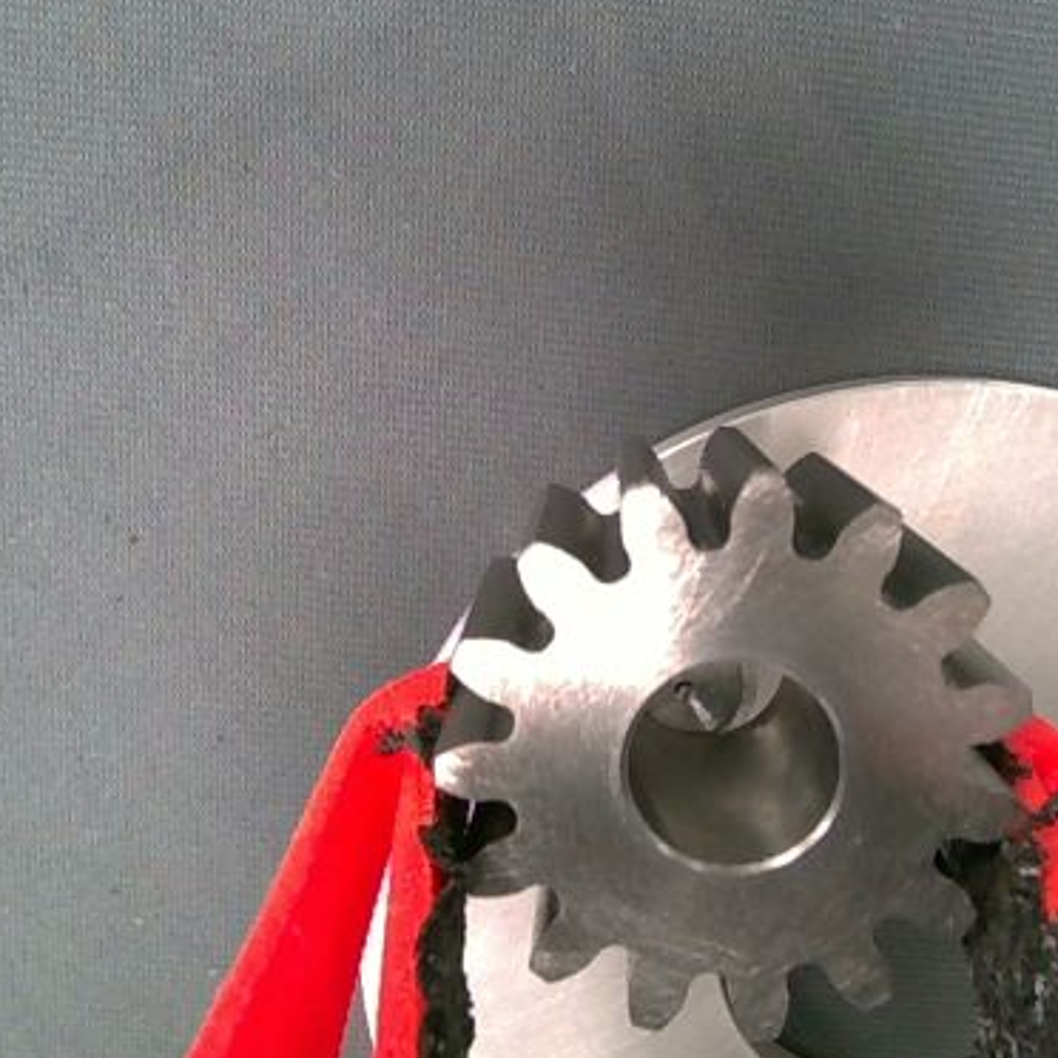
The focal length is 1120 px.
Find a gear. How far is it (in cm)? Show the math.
Position in the image: (638, 692)
Edge pixels: (469, 612), (937, 846)
Size in the image = sqrt((937 - 469)**2 + (846 - 612)**2) = 523 px
Real size ~ 3.7 cm
Depth = focal length * real size / size in the image = 1120 * 3.7 / 523 = 7.9 cm
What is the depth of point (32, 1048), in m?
0.142
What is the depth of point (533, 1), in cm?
12.6
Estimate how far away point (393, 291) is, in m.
0.130
